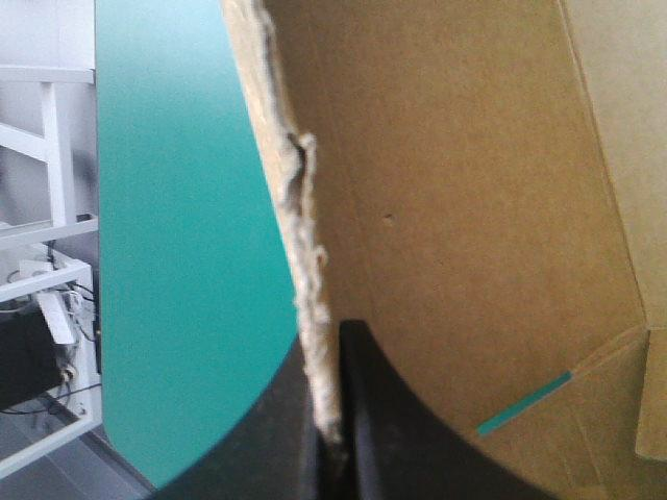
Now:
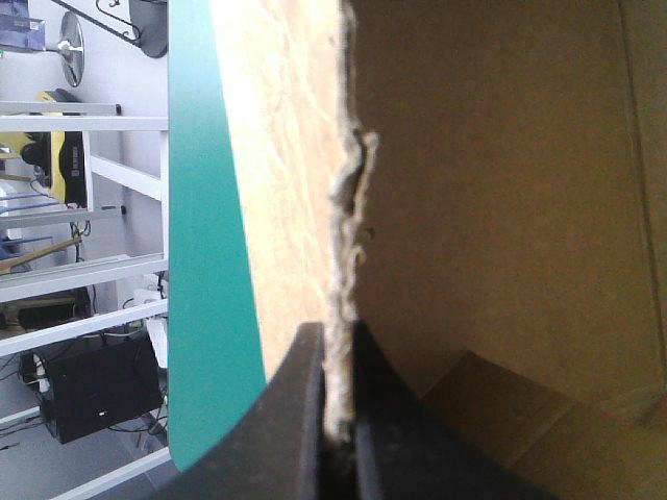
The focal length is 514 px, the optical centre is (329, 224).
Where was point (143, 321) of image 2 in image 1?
[32, 295]
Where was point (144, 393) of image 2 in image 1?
[39, 371]
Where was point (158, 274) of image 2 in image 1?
[48, 243]
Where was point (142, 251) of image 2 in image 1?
[23, 218]
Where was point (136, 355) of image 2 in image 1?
[27, 332]
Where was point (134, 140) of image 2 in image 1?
[8, 92]
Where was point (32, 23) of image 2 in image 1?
out of view
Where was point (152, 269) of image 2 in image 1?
[40, 238]
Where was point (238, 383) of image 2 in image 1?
[195, 362]
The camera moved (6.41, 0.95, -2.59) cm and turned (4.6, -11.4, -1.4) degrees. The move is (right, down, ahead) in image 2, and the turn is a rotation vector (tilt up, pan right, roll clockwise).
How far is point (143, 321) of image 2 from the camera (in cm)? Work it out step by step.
Same point in image 1: (32, 295)
Lens distortion: small
Without the rotation = (32, 295) rotated by (-4.6, 11.4, 1.4) degrees = (151, 324)
Disparity in x = 151 − 143 = 8 px, too small to triangulate
Estimated depth ≈ 273.3 cm
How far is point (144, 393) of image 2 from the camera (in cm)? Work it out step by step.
Same point in image 1: (39, 371)
Lens distortion: small
Without the rotation = (39, 371) rotated by (-4.6, 11.4, 1.4) degrees = (153, 396)
Disparity in x = 153 − 144 = 9 px, too small to triangulate
Estimated depth ≈ 263.8 cm
